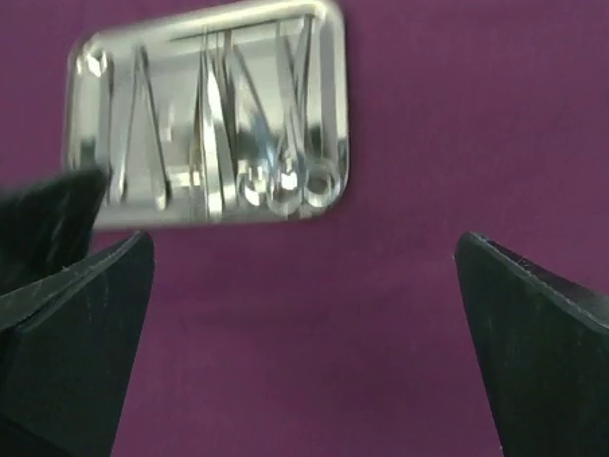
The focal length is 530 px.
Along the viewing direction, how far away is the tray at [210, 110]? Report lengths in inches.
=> Approximately 16.1 inches
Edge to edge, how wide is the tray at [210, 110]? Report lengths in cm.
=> Approximately 17.1 centimeters
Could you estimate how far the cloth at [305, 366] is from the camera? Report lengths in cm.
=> Approximately 35.4 centimeters
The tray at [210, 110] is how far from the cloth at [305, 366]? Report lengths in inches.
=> Approximately 7.9 inches
